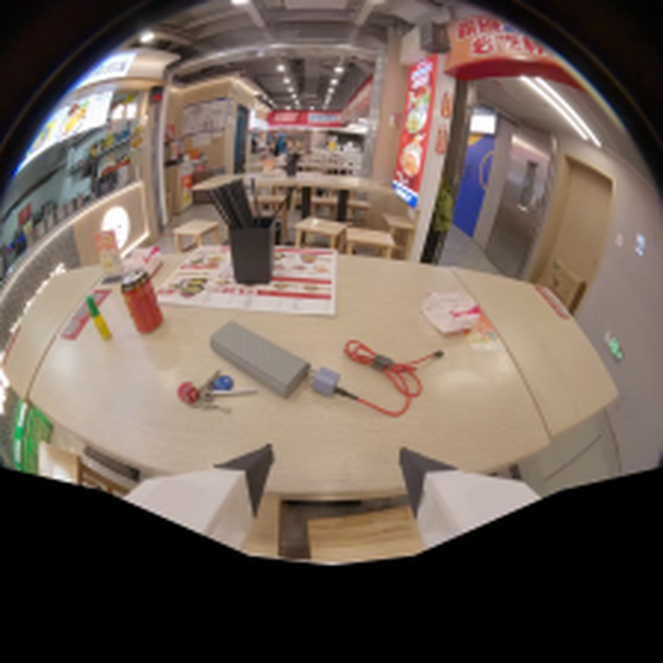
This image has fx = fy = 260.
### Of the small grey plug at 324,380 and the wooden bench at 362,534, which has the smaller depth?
small grey plug

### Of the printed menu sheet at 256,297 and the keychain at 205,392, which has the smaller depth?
keychain

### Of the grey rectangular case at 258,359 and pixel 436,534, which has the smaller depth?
pixel 436,534

